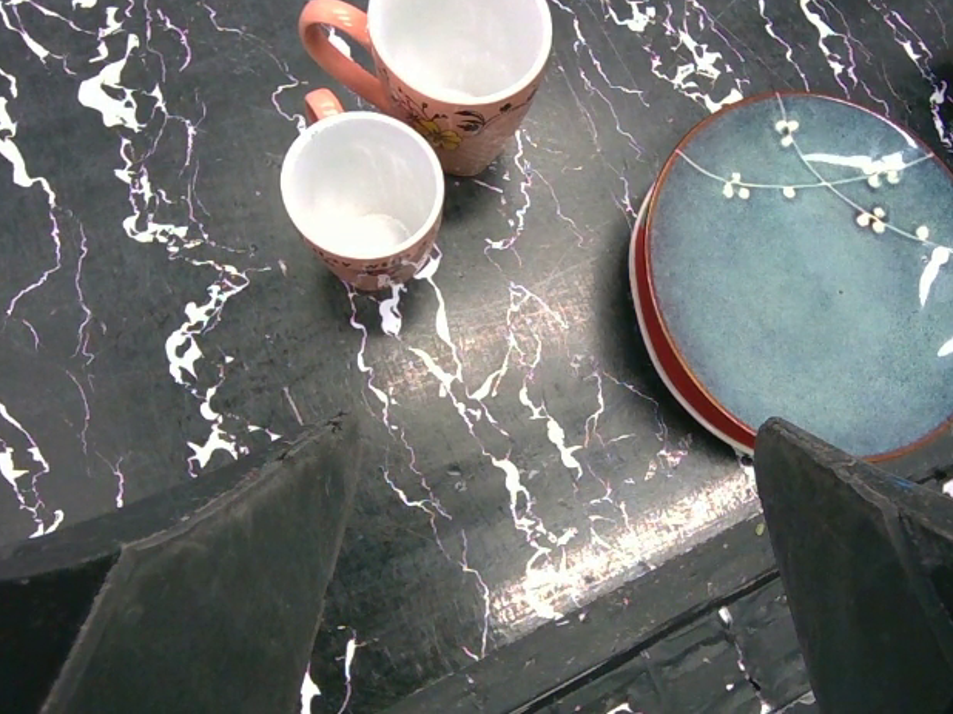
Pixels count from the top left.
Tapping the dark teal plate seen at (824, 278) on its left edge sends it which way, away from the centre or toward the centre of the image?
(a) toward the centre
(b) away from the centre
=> (b) away from the centre
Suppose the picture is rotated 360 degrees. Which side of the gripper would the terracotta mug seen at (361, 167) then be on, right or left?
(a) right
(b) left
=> (b) left
